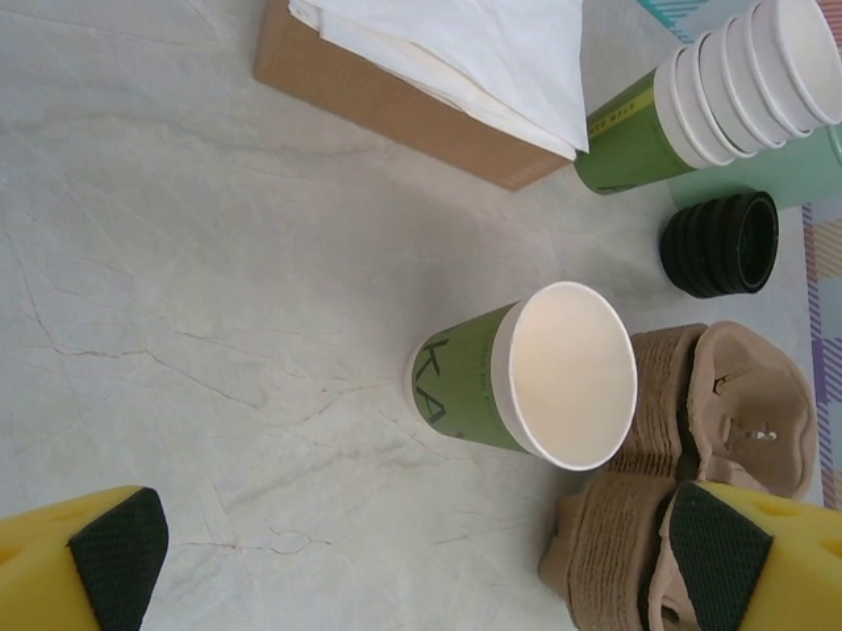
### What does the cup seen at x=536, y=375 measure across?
0.080 m

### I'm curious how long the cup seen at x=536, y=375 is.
0.114 m

